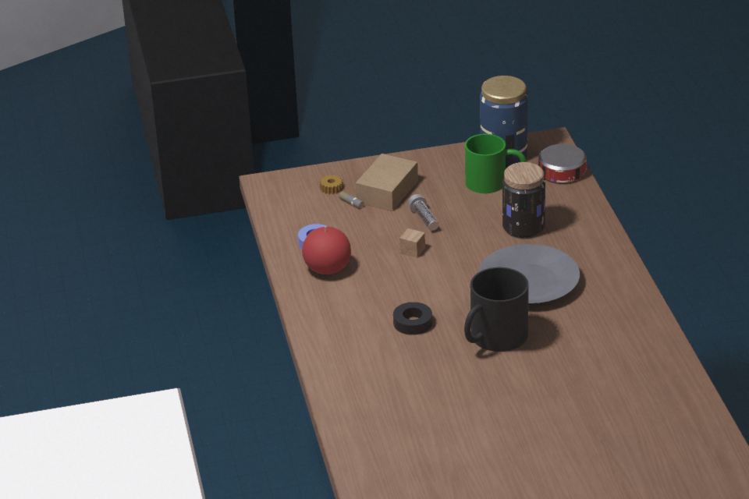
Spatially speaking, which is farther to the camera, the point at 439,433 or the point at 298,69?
the point at 298,69

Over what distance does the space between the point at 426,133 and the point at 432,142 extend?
0.154 ft

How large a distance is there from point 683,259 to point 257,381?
3.633ft

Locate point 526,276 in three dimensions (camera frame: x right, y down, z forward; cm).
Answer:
(25.2, 4.5, 337.8)

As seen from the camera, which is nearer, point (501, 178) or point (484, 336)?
point (484, 336)

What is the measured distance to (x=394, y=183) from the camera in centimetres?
355.2

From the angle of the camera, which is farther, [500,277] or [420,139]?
[420,139]

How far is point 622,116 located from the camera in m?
5.509

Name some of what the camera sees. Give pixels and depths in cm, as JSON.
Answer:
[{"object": "mug", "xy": [498, 309], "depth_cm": 317.4}, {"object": "bolt", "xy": [423, 210], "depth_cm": 351.2}]

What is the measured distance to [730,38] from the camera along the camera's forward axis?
19.143 feet

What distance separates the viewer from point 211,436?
447.9cm

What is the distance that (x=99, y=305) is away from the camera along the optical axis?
4892 mm

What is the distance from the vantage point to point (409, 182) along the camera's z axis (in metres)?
3.597

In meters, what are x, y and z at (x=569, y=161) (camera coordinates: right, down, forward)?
(0.345, -0.157, 3.604)

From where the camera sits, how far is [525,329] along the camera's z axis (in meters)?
3.226

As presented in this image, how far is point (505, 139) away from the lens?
362.2cm

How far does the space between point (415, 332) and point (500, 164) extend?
445 millimetres

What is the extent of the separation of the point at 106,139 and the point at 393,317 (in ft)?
7.843
